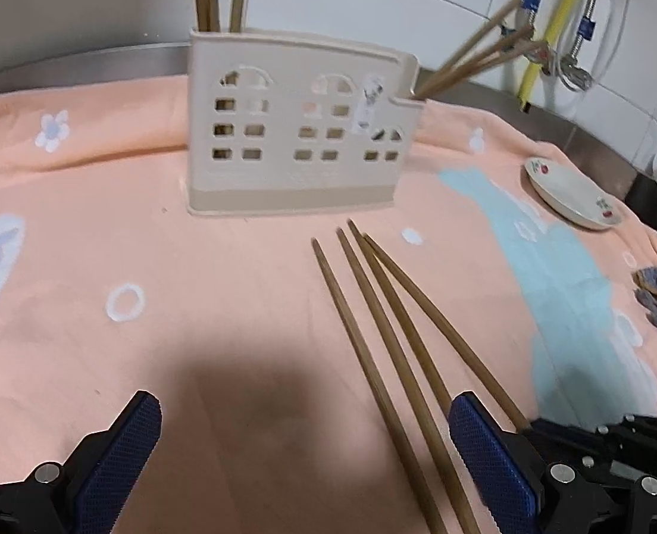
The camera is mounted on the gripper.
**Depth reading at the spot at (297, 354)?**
199 millimetres

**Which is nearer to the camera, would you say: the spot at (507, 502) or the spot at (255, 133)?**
the spot at (507, 502)

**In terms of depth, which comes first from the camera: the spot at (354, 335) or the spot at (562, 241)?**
the spot at (354, 335)

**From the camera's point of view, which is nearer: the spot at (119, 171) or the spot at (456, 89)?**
the spot at (119, 171)

